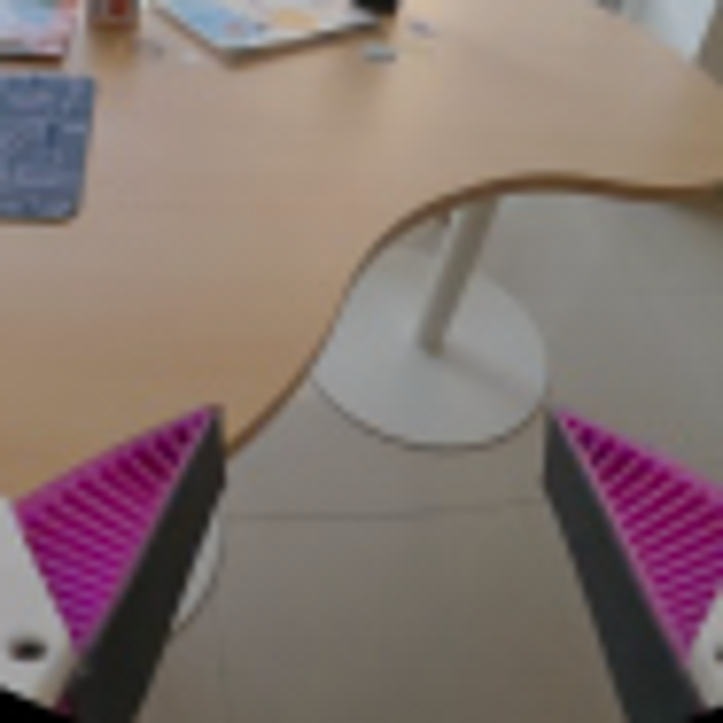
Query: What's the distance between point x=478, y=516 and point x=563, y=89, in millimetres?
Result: 822
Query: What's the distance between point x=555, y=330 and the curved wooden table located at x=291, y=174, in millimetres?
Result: 1196
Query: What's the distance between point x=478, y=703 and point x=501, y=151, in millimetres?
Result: 917
